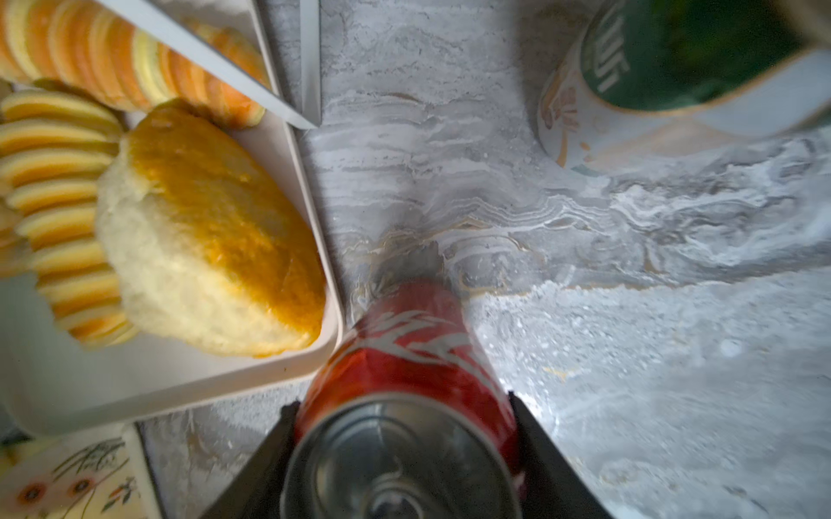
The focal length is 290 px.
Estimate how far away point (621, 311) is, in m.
0.169
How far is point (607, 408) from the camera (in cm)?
17.5
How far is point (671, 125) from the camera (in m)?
0.083
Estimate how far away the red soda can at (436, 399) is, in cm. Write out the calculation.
Physical span ≈ 5.1 cm
Endpoints: (304, 399), (508, 399)
Apparent span = 508 − 304 = 204 px
Depth = focal length × physical span / apparent span = 290 × 5.1 / 204 = 7.2 cm
